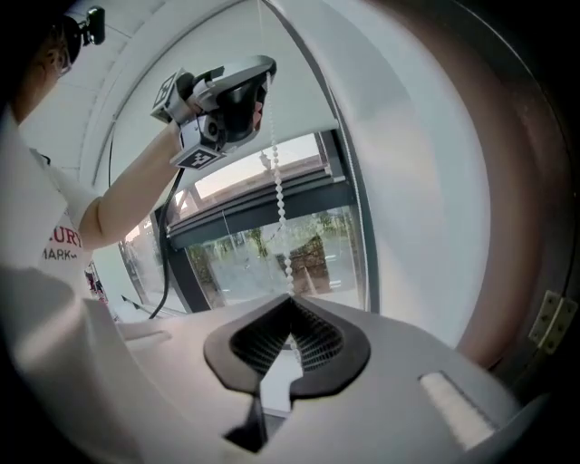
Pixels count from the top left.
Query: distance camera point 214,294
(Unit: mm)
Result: 743 mm
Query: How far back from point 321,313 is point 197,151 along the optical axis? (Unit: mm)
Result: 69 mm
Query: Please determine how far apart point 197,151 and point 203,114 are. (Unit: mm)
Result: 51 mm
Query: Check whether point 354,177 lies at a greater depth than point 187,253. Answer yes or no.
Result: No
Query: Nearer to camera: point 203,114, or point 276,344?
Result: Point 276,344
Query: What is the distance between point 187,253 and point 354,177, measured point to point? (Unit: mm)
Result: 887 mm
